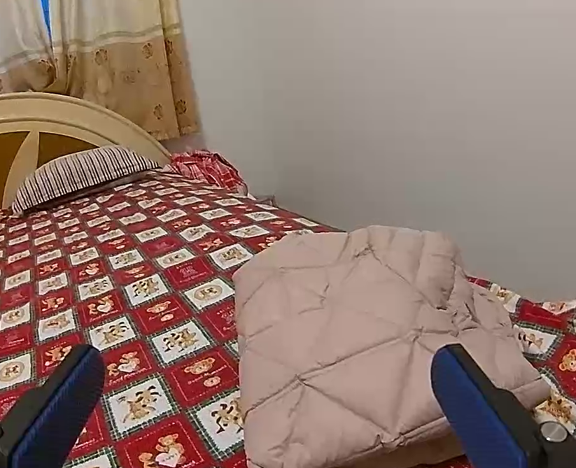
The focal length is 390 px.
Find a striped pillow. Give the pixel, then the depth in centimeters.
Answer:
(85, 170), 139.6 centimeters

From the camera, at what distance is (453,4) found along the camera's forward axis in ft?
3.446

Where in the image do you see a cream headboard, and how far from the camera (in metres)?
(2, 138), 1.394 metres

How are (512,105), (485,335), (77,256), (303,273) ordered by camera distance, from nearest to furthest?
(485,335), (303,273), (77,256), (512,105)

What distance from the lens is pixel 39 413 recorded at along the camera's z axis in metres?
0.069

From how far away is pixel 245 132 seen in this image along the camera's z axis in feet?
7.186

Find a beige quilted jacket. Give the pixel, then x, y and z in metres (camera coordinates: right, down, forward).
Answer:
[365,348], at (0.068, 0.099, 0.327)

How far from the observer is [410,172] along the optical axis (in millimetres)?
1506

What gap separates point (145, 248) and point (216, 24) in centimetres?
156.3

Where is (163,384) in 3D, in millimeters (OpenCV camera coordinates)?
(-157, 194, 459)

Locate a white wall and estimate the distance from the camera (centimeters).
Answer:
[486,49], 103.1 centimeters

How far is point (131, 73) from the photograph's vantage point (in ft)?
5.598

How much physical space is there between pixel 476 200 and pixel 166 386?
3.984 ft

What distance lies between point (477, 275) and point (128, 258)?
4.024 ft

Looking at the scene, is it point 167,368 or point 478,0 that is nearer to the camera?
point 167,368

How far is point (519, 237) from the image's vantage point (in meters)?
1.185

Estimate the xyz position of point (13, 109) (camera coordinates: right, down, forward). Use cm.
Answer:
(-123.0, -56.4, 139.2)

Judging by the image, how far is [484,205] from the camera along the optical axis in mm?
1271

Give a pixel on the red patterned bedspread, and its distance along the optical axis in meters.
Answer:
(9,323), 0.596 meters

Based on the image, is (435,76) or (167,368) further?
(435,76)

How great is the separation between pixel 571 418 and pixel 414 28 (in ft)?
4.296

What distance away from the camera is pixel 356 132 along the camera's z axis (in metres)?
1.670
